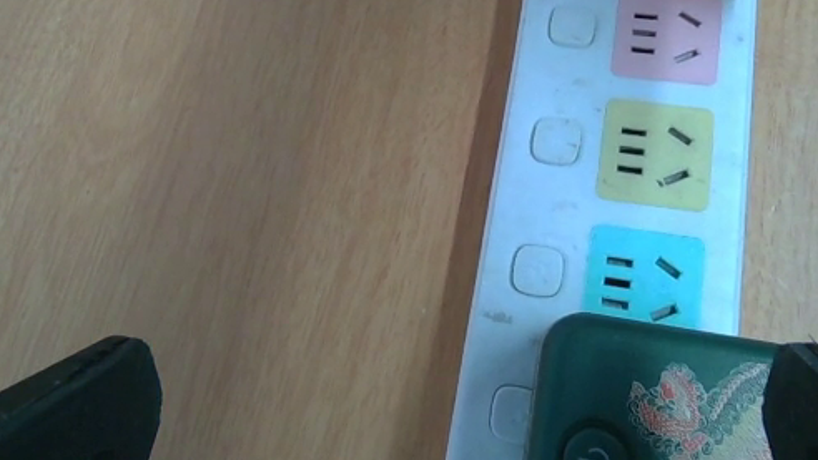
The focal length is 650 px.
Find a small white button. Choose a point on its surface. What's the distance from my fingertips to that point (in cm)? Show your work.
Where the fingertips would meet: pixel (461, 376), depth ≈ 9.5 cm
Small white button: pixel (556, 135), depth ≈ 21.0 cm
Forward = object depth - fingertip depth = 21.0 - 9.5 = 11.5 cm
Right of the fingertips ≈ 3.1 cm
Down from the fingertips ≈ -3.7 cm
Distance = √(forward² + right² + down²) = √(11.5² + 3.1² + (-3.7)²) = 12.5 cm
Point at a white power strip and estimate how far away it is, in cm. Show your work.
Location: (619, 191)
Edges: (498, 169), (743, 210)
Size in pixels = √((743 - 498)² + (210 - 169)²) = 248 px
Real size ≈ 7.6 cm
Distance from the camera = focal length × real size / size in pixels = 650 × 7.6 / 248 = 19.9 cm
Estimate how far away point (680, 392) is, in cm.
13.0
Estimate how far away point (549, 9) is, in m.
0.224
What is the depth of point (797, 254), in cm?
21.8
